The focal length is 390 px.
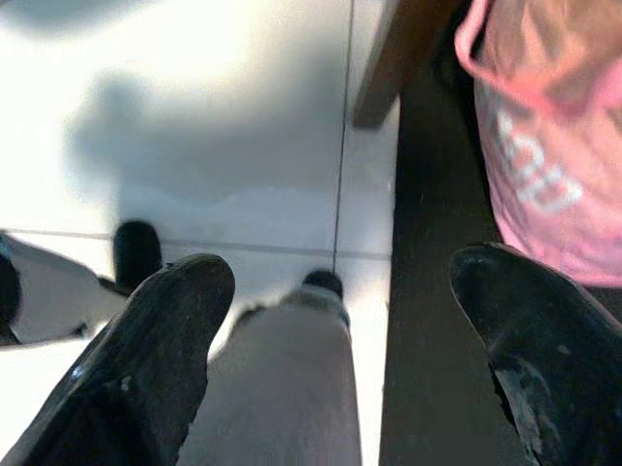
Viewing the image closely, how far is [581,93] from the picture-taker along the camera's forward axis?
257 mm

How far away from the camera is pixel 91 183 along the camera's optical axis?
24.23 inches

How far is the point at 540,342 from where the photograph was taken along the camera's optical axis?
0.07 m

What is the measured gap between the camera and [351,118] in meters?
0.62

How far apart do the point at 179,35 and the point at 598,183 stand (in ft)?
2.03

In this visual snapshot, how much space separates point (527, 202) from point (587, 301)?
1.225 feet

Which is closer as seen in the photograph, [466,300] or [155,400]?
[155,400]

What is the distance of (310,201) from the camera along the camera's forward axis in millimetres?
614

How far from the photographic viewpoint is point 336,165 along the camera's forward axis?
61.8cm

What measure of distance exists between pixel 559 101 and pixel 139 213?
1.847 ft

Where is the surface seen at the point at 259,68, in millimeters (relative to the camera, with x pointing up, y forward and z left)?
(255, 632, 82)

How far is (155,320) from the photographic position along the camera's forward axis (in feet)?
0.22

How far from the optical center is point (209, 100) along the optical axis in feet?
2.06

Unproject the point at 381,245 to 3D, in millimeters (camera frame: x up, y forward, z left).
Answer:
(-30, 602, -111)

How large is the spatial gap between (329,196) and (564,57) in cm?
38.2

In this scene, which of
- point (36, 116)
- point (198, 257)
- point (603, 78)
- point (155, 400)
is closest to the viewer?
point (155, 400)

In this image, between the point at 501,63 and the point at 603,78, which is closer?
the point at 603,78

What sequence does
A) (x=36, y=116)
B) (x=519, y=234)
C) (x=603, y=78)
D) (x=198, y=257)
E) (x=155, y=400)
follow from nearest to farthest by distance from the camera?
(x=155, y=400)
(x=198, y=257)
(x=603, y=78)
(x=519, y=234)
(x=36, y=116)

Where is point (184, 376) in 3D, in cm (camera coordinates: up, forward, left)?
(-3.0, 7.6, 2.5)

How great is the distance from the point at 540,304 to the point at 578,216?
362mm

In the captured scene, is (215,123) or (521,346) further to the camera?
(215,123)

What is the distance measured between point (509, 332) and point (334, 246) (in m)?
0.53

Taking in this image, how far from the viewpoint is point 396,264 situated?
1.958ft
